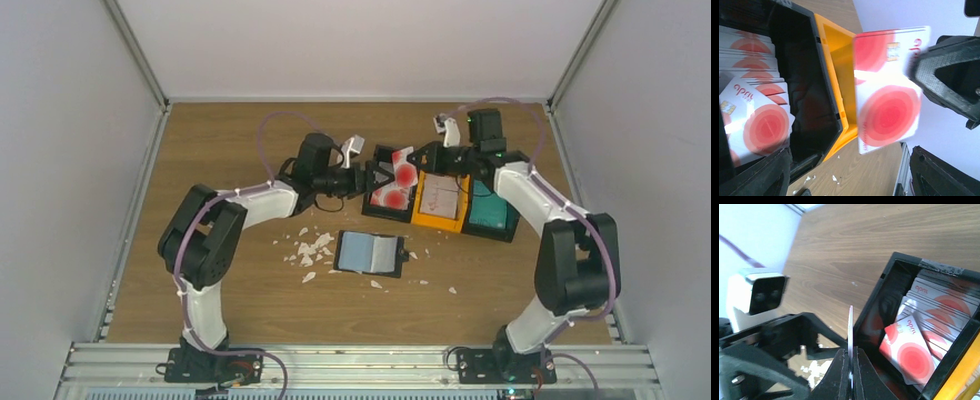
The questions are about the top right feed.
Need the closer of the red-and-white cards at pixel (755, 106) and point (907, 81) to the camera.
point (907, 81)
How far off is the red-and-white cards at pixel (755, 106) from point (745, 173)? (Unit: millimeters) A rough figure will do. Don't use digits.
one hundred eleven millimetres
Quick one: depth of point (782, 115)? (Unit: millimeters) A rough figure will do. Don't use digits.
one hundred eighty-seven millimetres
